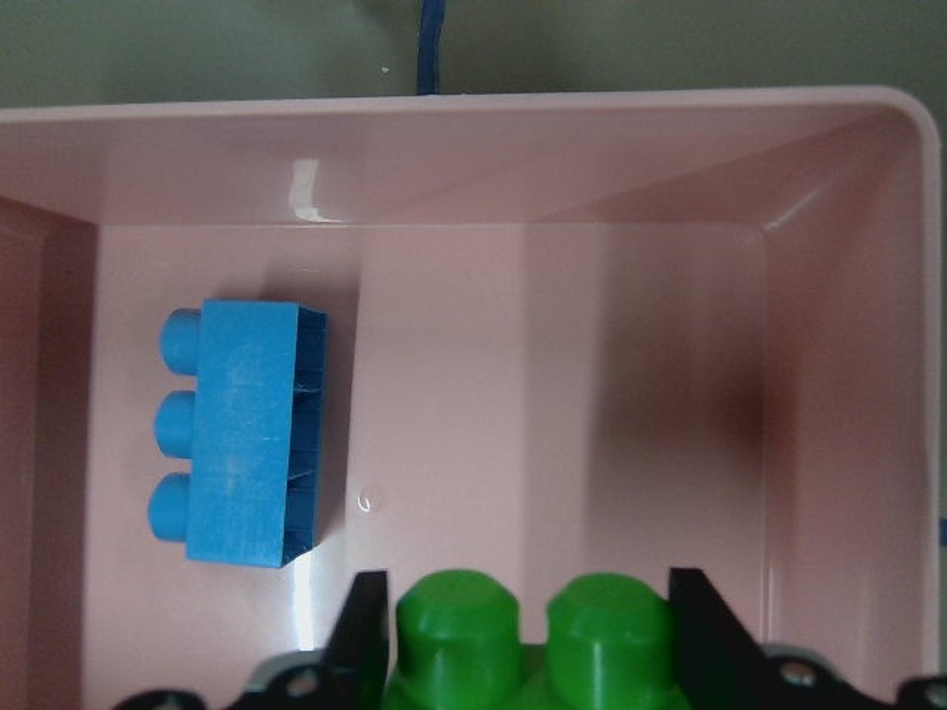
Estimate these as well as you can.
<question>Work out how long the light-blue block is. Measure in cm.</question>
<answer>9.4</answer>
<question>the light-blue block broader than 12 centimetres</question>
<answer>no</answer>
